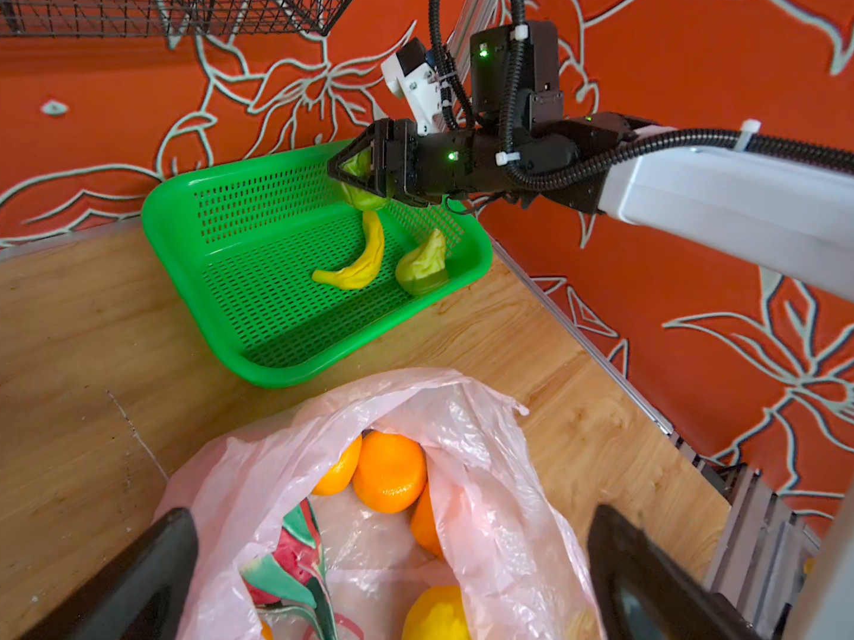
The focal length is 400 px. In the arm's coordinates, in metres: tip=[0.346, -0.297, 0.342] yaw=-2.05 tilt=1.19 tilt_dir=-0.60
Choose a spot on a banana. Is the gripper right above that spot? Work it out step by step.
Banana: at (354, 277)
Where the gripper would land: (276, 625)
Gap right in the picture ≈ 0.041 m
Gap up in the picture ≈ 0.338 m
Picture right, in the arm's axes = (cos(yaw), sin(yaw)) = (cos(-2.05), sin(-2.05)) = (-0.461, -0.887)
Picture up, in the arm's axes = (-sin(yaw), cos(yaw)) = (0.887, -0.461)
Move = gap right × picture right + gap up × picture up = 0.041 × (-0.461, -0.887) + 0.338 × (0.887, -0.461) = (0.281, -0.192) m
New position = tip + move = (0.346, -0.297) + (0.281, -0.192) = (0.627, -0.489) m
Length of the move = √(0.281² + (-0.192)²) = 0.340 m
Lined up (within 0.02 m)? 0.340 ≥ 0.02, so no
